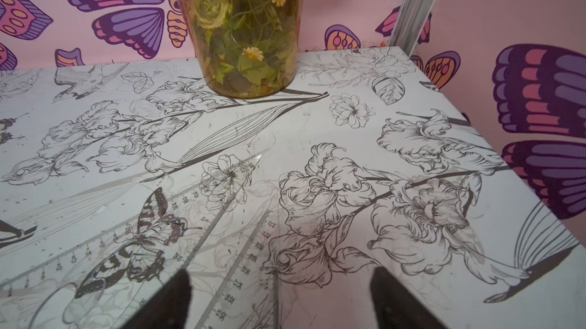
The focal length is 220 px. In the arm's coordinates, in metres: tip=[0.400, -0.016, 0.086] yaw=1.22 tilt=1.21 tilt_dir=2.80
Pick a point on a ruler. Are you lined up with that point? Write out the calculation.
Ruler: pixel (235, 328)
Going straight down, the gripper lands at: (283, 315)
Offset right in the image ≈ -0.033 m
Offset up in the image ≈ -0.007 m
Image right, in the arm's axes = (cos(yaw), sin(yaw)) = (cos(1.22), sin(1.22)) = (0.344, 0.939)
Image up, in the arm's axes = (-sin(yaw), cos(yaw)) = (-0.939, 0.344)
Move = offset right * image right + offset up * image up = -0.033 * (0.344, 0.939) + (-0.007) * (-0.939, 0.344) = (-0.005, -0.033) m
Target = tip + move = (0.400, -0.016) + (-0.005, -0.033) = (0.395, -0.049) m
Distance to move = sqrt((-0.005)^2 + (-0.033)^2) = 0.033 m
Lined up (within 0.02 m)? 0.033 >= 0.02, so no
